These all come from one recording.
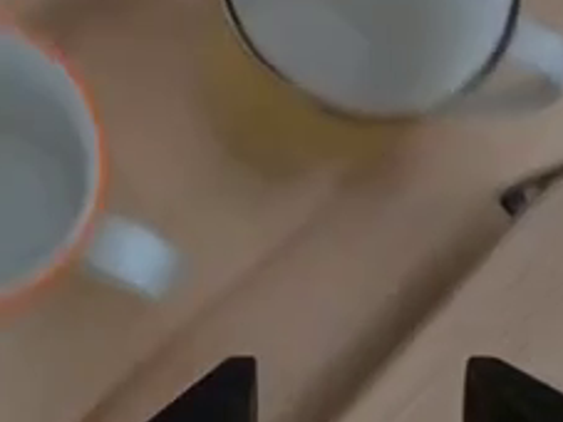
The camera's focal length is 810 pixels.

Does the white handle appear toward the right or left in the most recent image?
Left.
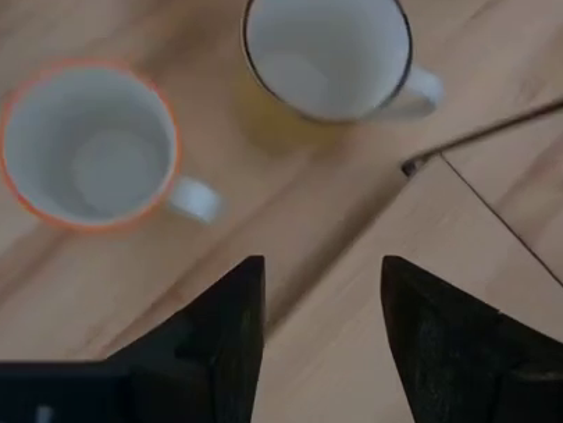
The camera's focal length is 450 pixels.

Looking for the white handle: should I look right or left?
Left.
